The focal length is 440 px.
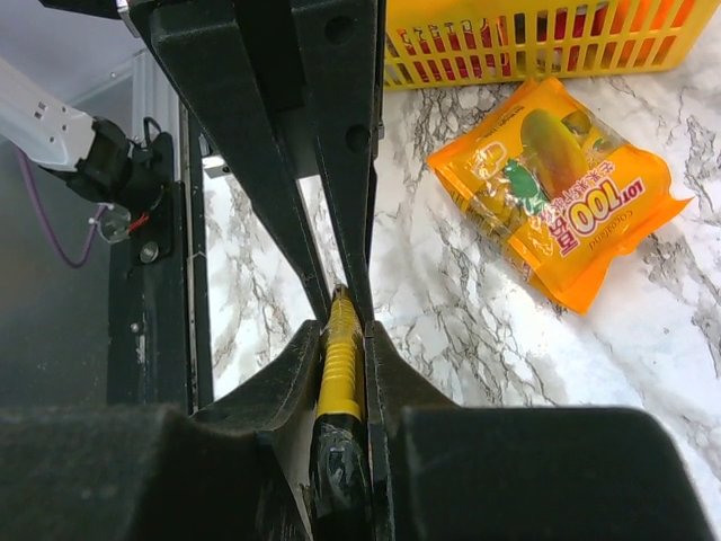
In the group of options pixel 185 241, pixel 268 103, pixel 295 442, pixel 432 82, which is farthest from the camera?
pixel 185 241

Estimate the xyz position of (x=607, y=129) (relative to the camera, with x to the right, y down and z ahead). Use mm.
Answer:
(205, -121, 368)

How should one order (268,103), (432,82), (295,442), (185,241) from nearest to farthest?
(295,442)
(268,103)
(432,82)
(185,241)

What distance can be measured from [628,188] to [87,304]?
666mm

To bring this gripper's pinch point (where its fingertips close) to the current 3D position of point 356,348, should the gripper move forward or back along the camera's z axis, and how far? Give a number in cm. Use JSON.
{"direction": "back", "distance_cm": 2.5}

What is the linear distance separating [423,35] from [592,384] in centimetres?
34.9

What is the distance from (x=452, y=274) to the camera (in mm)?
441

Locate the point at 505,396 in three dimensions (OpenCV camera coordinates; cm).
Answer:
(12.6, 11.0, 39.3)

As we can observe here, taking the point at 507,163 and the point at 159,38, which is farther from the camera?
the point at 507,163

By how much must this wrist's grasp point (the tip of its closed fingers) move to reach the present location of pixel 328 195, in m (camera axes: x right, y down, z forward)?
(-0.006, -0.045, -0.002)

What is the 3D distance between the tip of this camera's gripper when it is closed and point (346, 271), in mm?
23

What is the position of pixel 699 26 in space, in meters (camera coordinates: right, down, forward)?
(0.271, -0.199, 0.354)

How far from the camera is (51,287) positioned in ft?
2.15

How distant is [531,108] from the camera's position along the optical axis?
0.38 metres

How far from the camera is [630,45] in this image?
1.264ft

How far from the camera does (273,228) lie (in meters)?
0.15

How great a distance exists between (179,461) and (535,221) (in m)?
0.36

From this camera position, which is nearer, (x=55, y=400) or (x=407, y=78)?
(x=407, y=78)

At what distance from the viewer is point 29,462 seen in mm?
32

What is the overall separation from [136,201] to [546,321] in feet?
1.71

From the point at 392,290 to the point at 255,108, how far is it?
13.68 inches

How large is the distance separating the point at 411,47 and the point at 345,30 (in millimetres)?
364

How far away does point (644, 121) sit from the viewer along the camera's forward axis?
0.41 m

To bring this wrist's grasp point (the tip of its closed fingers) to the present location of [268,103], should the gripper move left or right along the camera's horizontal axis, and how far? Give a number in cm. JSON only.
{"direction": "left", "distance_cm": 2.2}

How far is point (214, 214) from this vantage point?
0.58 metres

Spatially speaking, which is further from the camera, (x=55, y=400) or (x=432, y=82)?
(x=55, y=400)

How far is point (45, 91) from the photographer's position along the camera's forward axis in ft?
1.45
